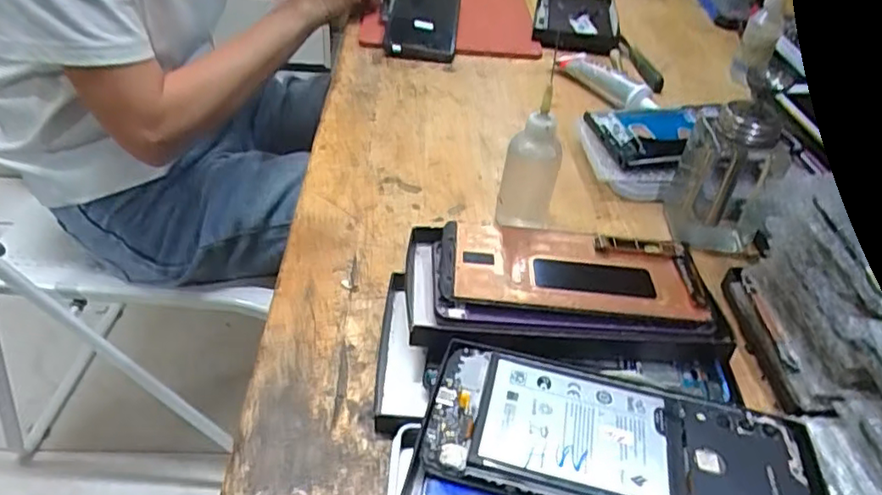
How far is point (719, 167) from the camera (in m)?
0.398
